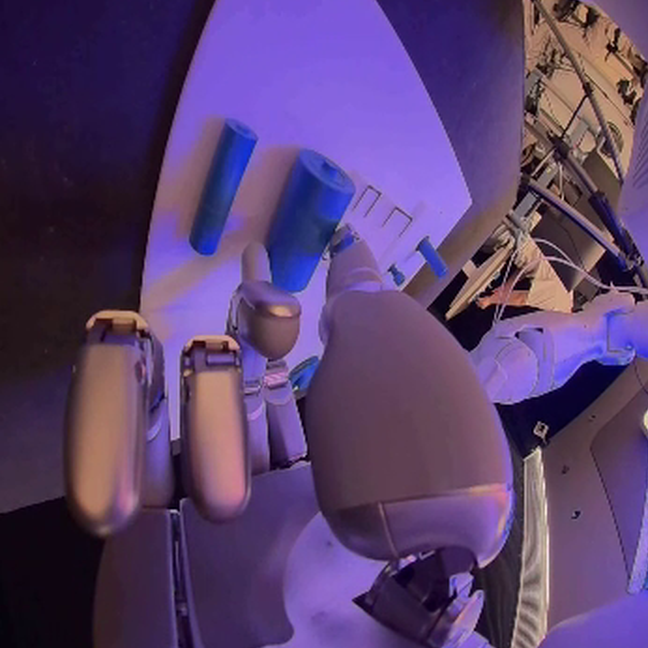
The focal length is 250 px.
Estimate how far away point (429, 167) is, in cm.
19.7
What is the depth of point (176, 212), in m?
0.106
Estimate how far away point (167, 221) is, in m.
0.106
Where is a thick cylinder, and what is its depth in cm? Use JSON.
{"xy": [309, 220], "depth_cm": 12.1}
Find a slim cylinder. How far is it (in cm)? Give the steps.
Pixel: (221, 186)
Edge pixels: (199, 254), (242, 126)
Size in pixels = √((242 − 199)² + (254 − 126)²) = 135 px
Actual size ≈ 5.0 cm
Distance from the camera = focal length × actual size / size in pixels = 250 × 5.0 / 135 = 9.3 cm
